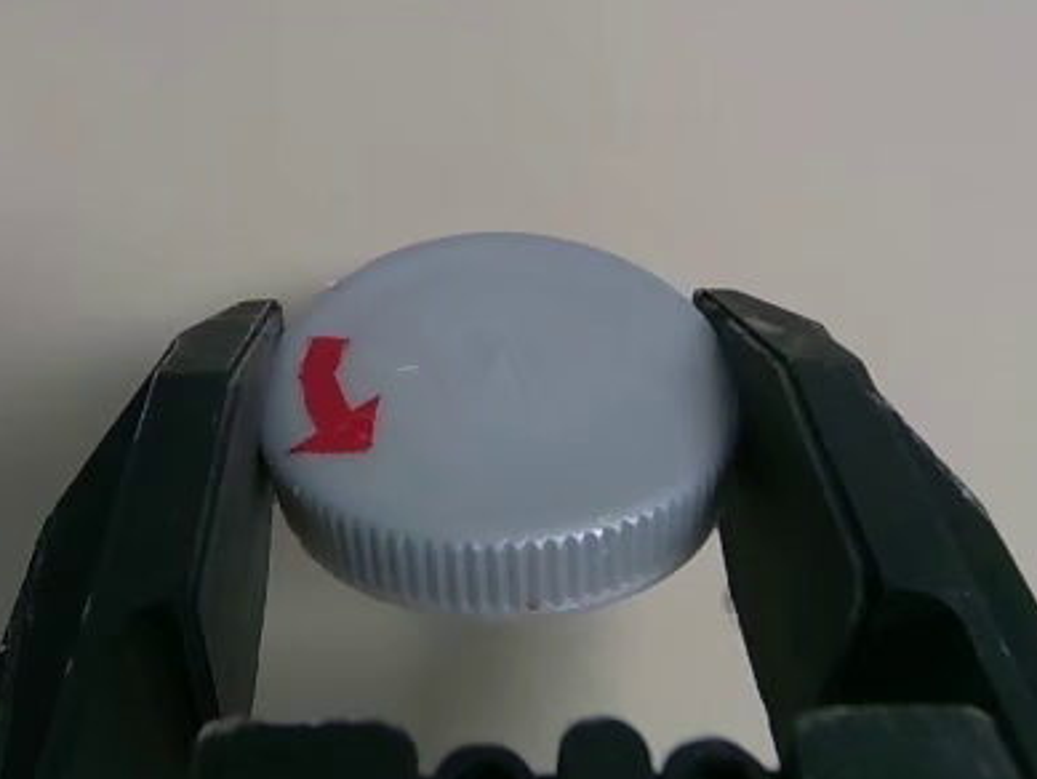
Q1. Compute the depth of the round grey cap near (499,409) in camera coordinates. Use centimeters. Tell me briefly.
A1. About 10.3 cm.

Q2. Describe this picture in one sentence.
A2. A round grey plastic cap with ridged sides and a red curved arrow on top sits between two dark gripper fingers against a plain beige background.

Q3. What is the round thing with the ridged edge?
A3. A grey plastic cap

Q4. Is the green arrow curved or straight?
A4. The arrow is red, not green, and it is curved.

Q5. Does the round grey cap near (499,409) fit in 2 cm of space side to side? Return a boolean.
A5. false

